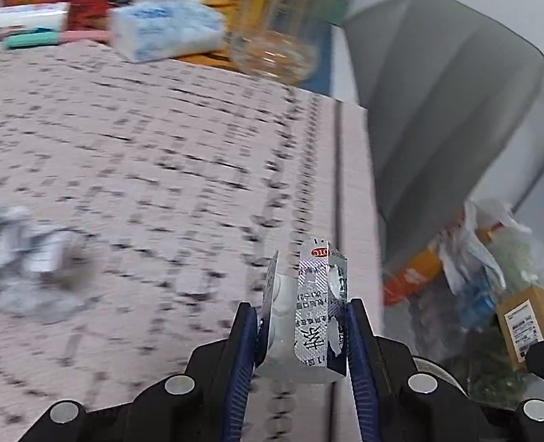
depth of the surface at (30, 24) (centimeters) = 40.6
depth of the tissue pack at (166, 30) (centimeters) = 41.5
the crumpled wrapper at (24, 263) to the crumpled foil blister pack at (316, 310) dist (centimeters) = 13.7
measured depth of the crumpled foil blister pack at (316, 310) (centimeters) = 11.7
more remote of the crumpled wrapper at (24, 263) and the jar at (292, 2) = jar
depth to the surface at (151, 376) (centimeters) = 18.7
